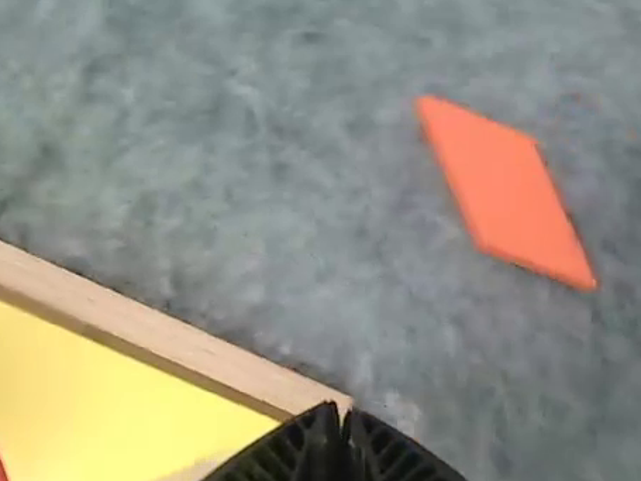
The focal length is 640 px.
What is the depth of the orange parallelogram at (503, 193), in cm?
18.5
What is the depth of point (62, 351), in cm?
16.8
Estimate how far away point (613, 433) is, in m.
0.193
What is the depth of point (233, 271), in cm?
18.5
